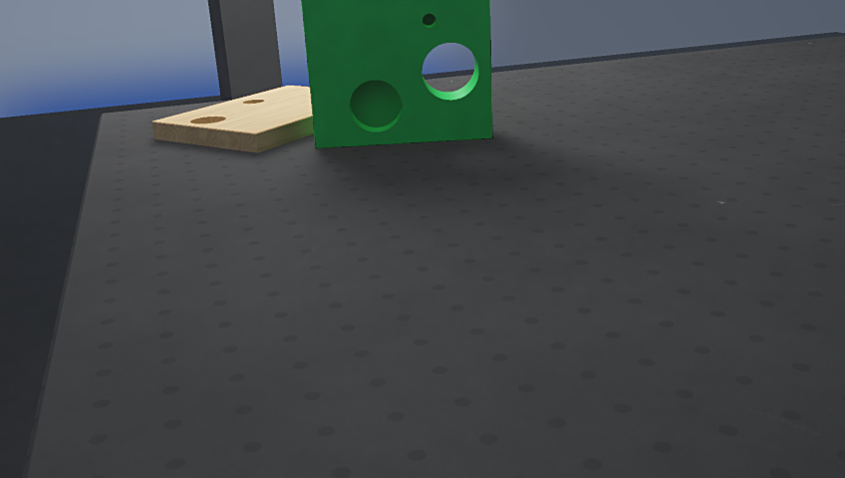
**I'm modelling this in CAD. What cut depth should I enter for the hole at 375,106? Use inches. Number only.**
0.4

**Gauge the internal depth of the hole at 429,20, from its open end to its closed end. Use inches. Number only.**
0.4

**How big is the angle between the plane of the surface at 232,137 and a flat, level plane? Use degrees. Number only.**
90

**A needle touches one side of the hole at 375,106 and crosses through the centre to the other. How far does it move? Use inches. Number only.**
1.1

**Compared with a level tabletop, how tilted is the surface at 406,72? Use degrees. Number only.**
90

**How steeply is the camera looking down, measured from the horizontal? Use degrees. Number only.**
20

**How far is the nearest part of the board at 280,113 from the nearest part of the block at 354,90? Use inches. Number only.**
0.5

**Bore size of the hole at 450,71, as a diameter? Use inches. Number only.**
1.2

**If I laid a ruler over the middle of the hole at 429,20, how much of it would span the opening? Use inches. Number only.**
0.3

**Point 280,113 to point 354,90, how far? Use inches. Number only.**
2.9

